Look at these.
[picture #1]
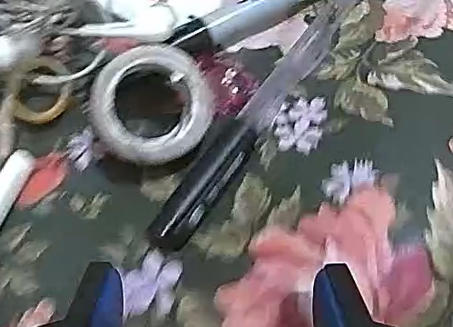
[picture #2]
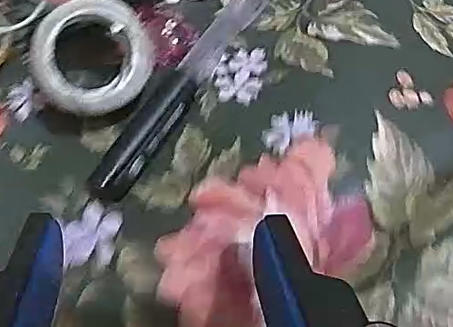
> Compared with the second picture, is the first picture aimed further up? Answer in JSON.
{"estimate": "yes"}
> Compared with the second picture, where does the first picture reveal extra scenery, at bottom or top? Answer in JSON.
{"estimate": "top"}
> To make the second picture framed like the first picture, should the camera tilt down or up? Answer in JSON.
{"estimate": "up"}
